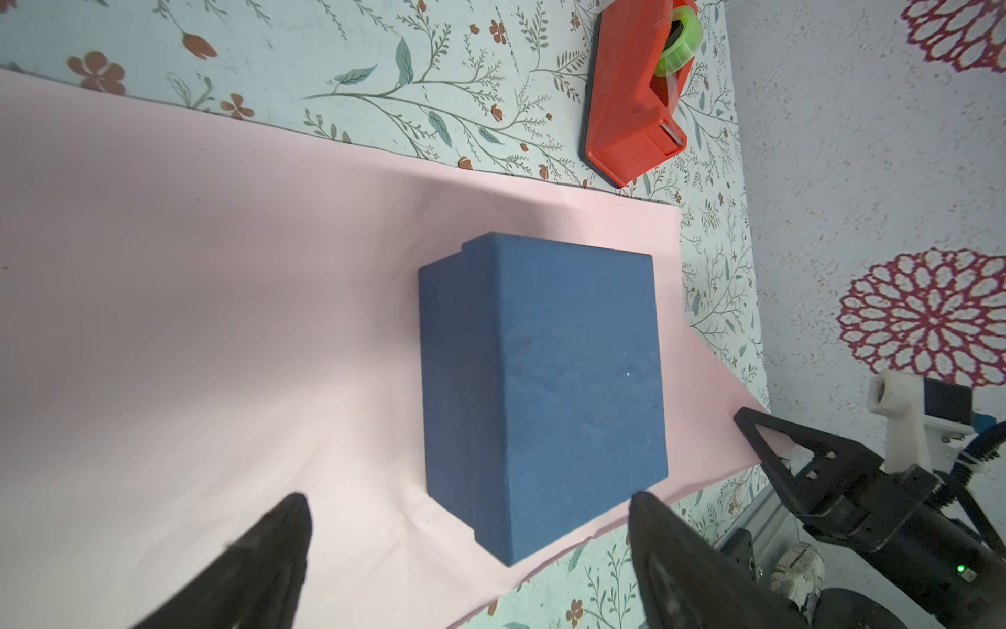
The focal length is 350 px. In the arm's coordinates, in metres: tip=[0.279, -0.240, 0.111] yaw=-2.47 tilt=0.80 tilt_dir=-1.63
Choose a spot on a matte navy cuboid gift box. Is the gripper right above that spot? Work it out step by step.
Matte navy cuboid gift box: at (543, 389)
Going straight down, the gripper lands at: (350, 435)
Offset right in the picture ≈ 0.063 m
Offset up in the picture ≈ 0.024 m
Picture right, in the arm's axes = (cos(yaw), sin(yaw)) = (cos(-2.47), sin(-2.47)) = (-0.783, -0.622)
Picture up, in the arm's axes = (-sin(yaw), cos(yaw)) = (0.622, -0.783)
Move = offset right × picture right + offset up × picture up = 0.063 × (-0.783, -0.622) + 0.024 × (0.622, -0.783) = (-0.034, -0.058) m
Target = tip + move = (0.279, -0.240) + (-0.034, -0.058) = (0.245, -0.298) m
Length of the move = √((-0.034)² + (-0.058)²) = 0.067 m
Lined up (within 0.02 m)? 0.067 ≥ 0.02, so no
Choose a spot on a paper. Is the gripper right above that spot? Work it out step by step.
Paper: at (215, 252)
Going straight down, the gripper lands at: (350, 435)
Offset right in the picture ≈ -0.061 m
Offset up in the picture ≈ 0.082 m
Picture right, in the arm's axes = (cos(yaw), sin(yaw)) = (cos(-2.47), sin(-2.47)) = (-0.783, -0.622)
Picture up, in the arm's axes = (-sin(yaw), cos(yaw)) = (0.622, -0.783)
Move = offset right × picture right + offset up × picture up = -0.061 × (-0.783, -0.622) + 0.082 × (0.622, -0.783) = (0.099, -0.026) m
Target = tip + move = (0.279, -0.240) + (0.099, -0.026) = (0.378, -0.266) m
Length of the move = √(0.099² + (-0.026)²) = 0.102 m
Lined up (within 0.02 m)? 0.102 ≥ 0.02, so no
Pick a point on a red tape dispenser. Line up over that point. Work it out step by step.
Red tape dispenser: at (651, 31)
Going straight down, the gripper lands at: (350, 435)
Offset right in the picture ≈ 0.214 m
Offset up in the picture ≈ 0.279 m
Picture right, in the arm's axes = (cos(yaw), sin(yaw)) = (cos(-2.47), sin(-2.47)) = (-0.783, -0.622)
Picture up, in the arm's axes = (-sin(yaw), cos(yaw)) = (0.622, -0.783)
Move = offset right × picture right + offset up × picture up = 0.214 × (-0.783, -0.622) + 0.279 × (0.622, -0.783) = (0.006, -0.352) m
Target = tip + move = (0.279, -0.240) + (0.006, -0.352) = (0.285, -0.592) m
Length of the move = √(0.006² + (-0.352)²) = 0.352 m
Lined up already (within 0.02 m)? 0.352 ≥ 0.02, so no
